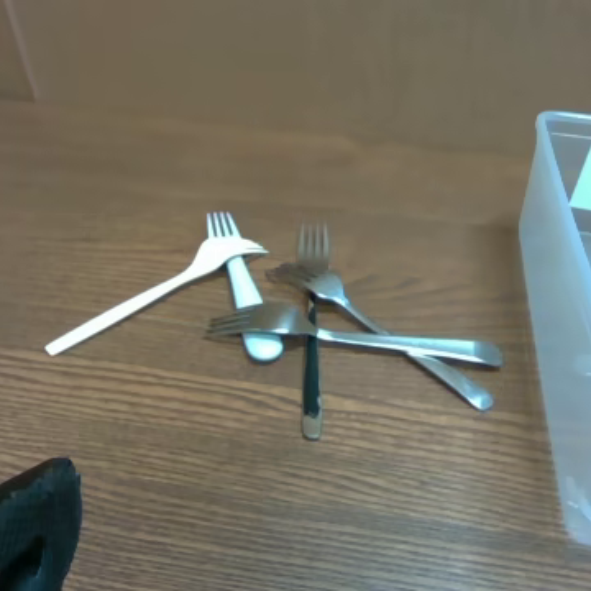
1. Along the tool's pointing axis, how far past the tip is the metal fork near (278, 319) in centimetres? A rough figure will do. Format: JSON
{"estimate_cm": 22}
2. What lateral offset separates the metal fork near (278, 319) from the gripper's fingertips in centimetres? A rough figure will do. Format: JSON Count left as positive.
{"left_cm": 4}
